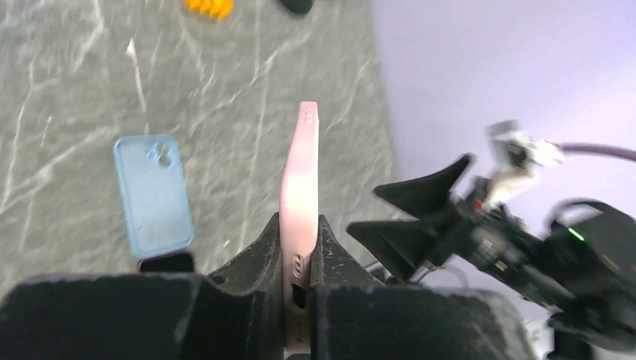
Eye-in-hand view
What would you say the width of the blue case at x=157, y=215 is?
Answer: 78 millimetres
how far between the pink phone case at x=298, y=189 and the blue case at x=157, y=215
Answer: 375 millimetres
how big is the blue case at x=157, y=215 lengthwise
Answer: 157 millimetres
